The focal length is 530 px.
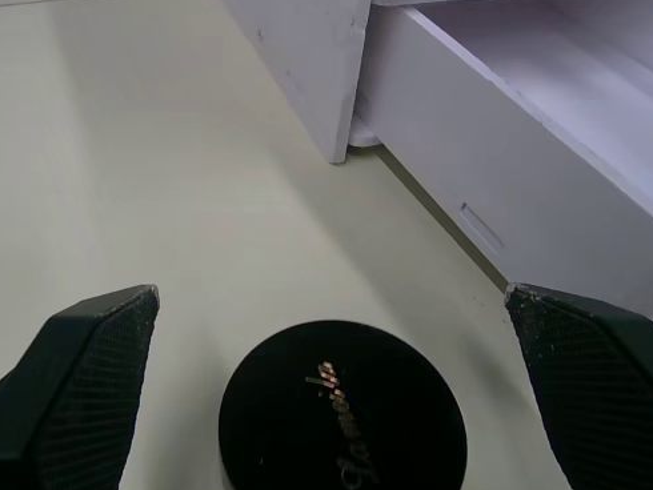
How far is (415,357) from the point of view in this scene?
4.37 inches

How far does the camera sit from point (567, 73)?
0.786ft

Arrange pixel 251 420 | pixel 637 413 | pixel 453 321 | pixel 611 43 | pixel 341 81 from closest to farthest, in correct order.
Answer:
pixel 637 413
pixel 251 420
pixel 453 321
pixel 341 81
pixel 611 43

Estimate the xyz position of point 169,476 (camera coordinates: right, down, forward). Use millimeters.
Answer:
(-31, 46, 101)

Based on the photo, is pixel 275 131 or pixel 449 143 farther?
pixel 275 131

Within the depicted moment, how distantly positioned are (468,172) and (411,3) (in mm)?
53

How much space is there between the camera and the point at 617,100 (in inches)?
9.26

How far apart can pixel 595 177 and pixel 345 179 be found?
8.4cm

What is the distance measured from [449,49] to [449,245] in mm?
58

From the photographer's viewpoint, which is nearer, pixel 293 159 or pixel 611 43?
pixel 293 159

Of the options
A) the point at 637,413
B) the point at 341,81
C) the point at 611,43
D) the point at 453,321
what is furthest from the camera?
the point at 611,43

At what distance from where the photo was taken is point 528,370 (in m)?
0.095

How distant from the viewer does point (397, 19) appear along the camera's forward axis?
16.3 centimetres

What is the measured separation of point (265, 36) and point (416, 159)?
96mm

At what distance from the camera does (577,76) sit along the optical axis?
24.0 cm

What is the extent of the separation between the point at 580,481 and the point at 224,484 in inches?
2.40

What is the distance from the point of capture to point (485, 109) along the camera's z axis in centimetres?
14.6

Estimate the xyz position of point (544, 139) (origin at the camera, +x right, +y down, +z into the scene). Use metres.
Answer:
(0.052, -0.025, 0.129)

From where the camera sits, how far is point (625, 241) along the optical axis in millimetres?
116

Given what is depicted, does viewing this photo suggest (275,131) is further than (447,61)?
Yes

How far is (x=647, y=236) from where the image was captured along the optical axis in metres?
0.112

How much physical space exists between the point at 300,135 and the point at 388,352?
109 millimetres

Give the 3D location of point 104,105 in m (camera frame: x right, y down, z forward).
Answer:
(-0.087, -0.055, 0.200)
